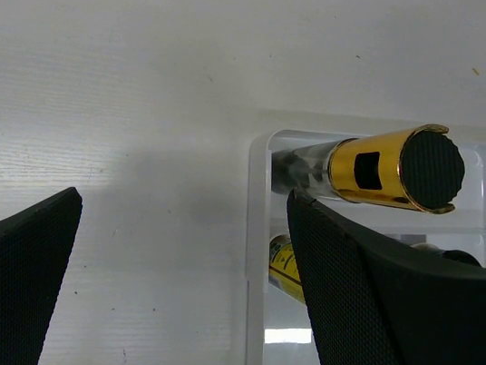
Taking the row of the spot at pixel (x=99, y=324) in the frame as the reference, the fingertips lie above it.
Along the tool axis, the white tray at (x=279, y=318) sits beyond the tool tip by 0.008 meters.
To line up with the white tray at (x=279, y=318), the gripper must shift right.
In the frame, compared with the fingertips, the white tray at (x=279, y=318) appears lower.
